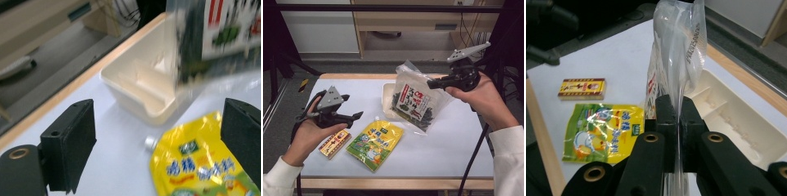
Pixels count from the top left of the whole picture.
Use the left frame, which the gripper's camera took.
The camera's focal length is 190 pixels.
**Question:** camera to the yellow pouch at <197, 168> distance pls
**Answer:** 286 millimeters

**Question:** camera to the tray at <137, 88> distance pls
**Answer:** 366 millimeters

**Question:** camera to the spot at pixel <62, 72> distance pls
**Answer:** 1626 millimeters

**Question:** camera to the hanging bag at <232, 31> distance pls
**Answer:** 237 millimeters

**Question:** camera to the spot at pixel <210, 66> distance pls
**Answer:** 269 millimeters

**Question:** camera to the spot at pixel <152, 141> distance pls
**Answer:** 318 millimeters

